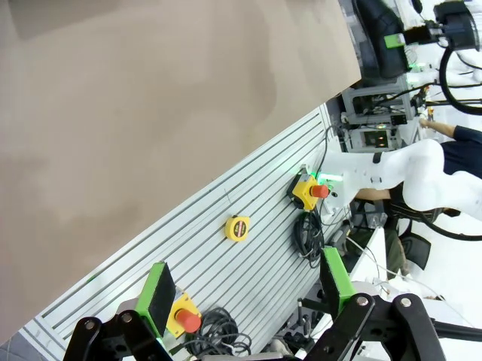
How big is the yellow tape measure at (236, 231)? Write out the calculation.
Real size ≈ 5.8 cm
Edges: (235, 240), (238, 216)
Apparent size = √((238 − 235)² + (240 − 216)²) = 24 px
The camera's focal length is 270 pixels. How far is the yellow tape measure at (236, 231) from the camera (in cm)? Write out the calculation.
Depth = focal length × real size / apparent size = 270 × 5.8 / 24 = 65.2 cm
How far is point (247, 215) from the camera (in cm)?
68.3
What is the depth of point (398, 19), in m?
0.395
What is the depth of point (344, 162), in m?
0.822
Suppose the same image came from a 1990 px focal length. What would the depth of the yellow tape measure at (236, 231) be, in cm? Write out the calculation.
Depth = focal length × real size / apparent size = 1990 × 5.8 / 24 = 480.9 cm
